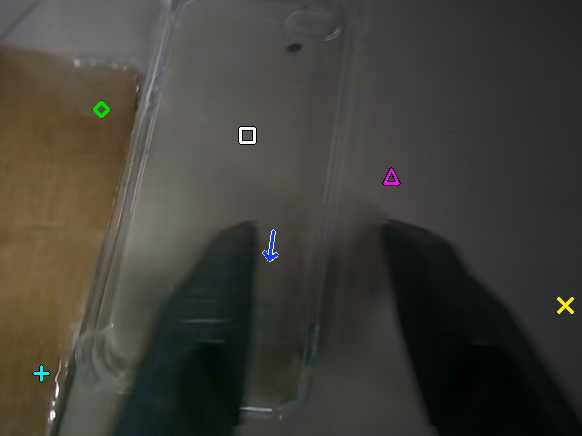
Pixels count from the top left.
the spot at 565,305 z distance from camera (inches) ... 3.9
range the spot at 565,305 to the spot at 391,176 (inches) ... 2.4
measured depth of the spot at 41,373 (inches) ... 3.5
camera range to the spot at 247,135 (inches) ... 4.3
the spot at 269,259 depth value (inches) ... 3.9
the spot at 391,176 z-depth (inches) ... 4.2
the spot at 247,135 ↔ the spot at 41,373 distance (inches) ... 3.3
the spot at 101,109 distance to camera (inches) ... 4.2
